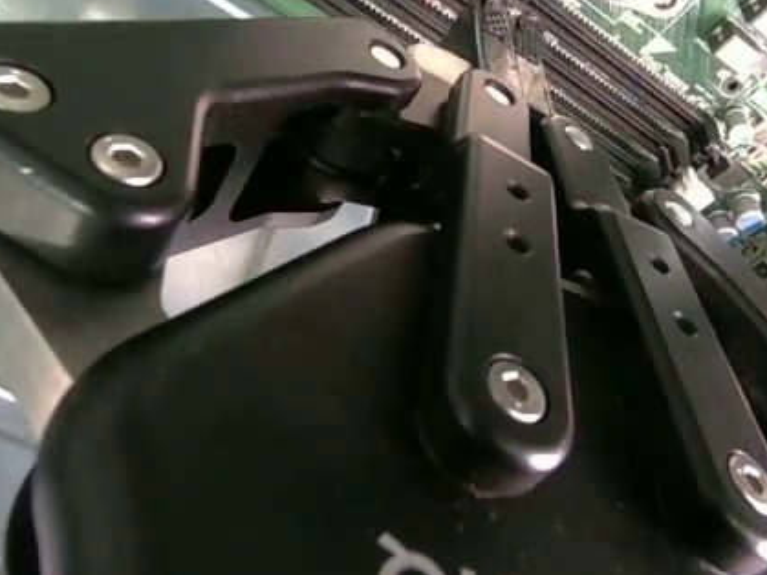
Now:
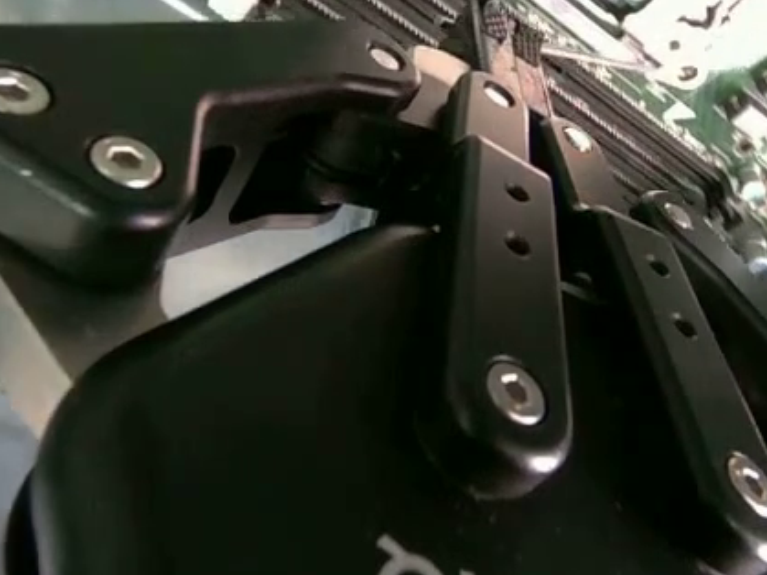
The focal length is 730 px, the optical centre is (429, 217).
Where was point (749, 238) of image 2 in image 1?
[739, 190]
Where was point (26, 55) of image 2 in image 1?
on the gripper
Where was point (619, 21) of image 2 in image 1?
out of view
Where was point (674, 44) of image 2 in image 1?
out of view
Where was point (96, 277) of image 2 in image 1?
on the gripper
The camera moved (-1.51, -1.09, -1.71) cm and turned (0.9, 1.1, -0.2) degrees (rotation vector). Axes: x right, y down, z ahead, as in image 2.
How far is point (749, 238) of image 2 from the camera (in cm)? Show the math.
Same point in image 1: (739, 190)
Lens distortion: small
Corrected for the turn = (739, 190) rotated by (-0.9, -1.1, 0.2) degrees = (723, 203)
Shift in y = 203 - 238 = -35 px
Pixels from centre = 203 - 217 = -14 px
Depth = (focal length * move down - pixels from centre * move ahead) / shift = (730 * (-1.09) - (-14) * (-1.71)) / (-35) = (-795.7 - 23.94) / (-35) = -819.64 / (-35) = 23.4 cm
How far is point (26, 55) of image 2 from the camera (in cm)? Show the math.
Same point in image 1: it moves with the camera, so can't triangulate
Estimated depth ≈ 7.9 cm
